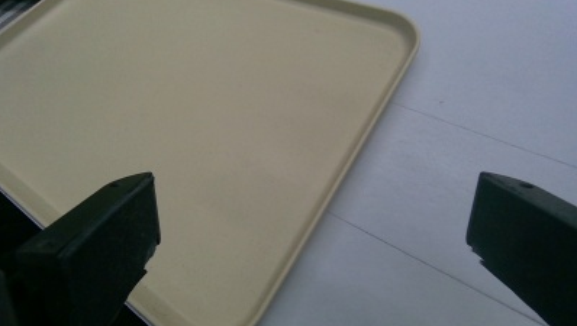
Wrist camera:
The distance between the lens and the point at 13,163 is 9.8 inches.
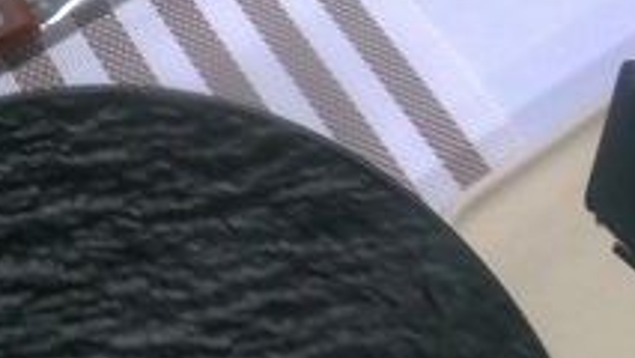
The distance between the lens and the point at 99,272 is 5.7 inches.
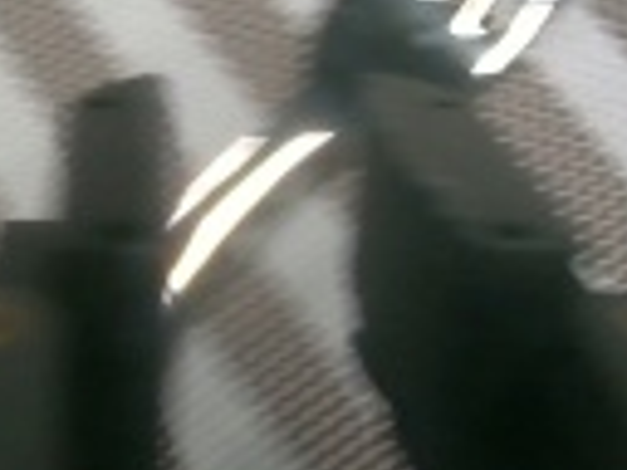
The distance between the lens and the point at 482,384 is 3.3 inches.
